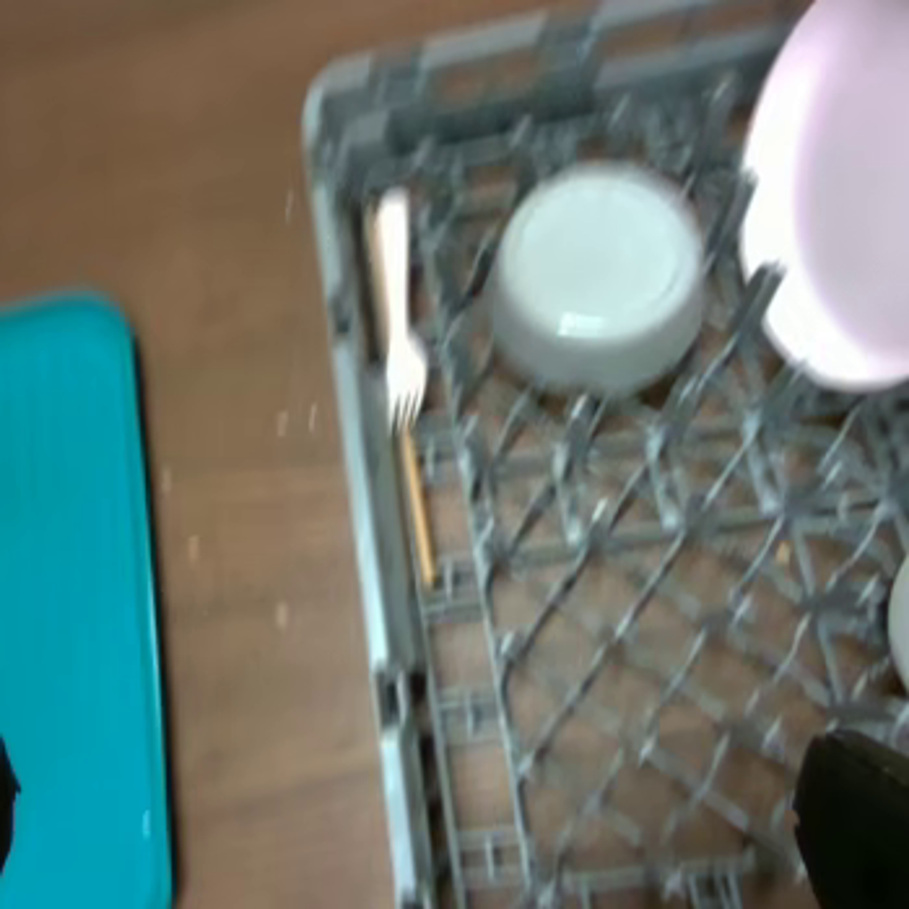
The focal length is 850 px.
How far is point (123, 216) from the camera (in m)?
0.595
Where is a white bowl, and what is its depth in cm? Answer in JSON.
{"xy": [593, 289], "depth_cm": 41.2}
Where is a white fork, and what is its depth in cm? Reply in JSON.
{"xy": [406, 359], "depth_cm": 48.2}
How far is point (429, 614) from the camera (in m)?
0.466
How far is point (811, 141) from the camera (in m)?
0.417
